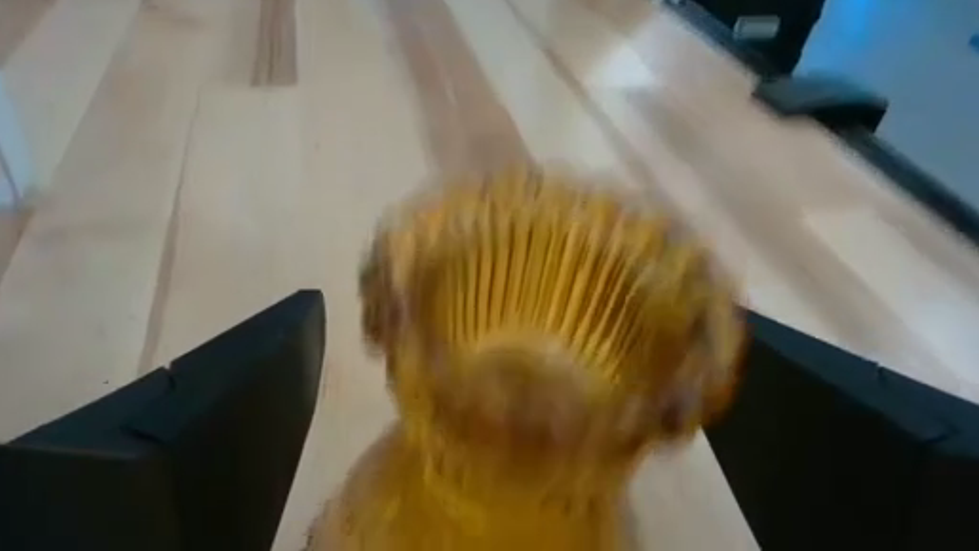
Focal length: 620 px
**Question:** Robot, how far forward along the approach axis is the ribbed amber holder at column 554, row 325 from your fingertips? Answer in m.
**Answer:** 0.006 metres

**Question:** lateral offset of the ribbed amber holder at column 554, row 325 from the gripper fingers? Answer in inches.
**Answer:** 0.4 inches right

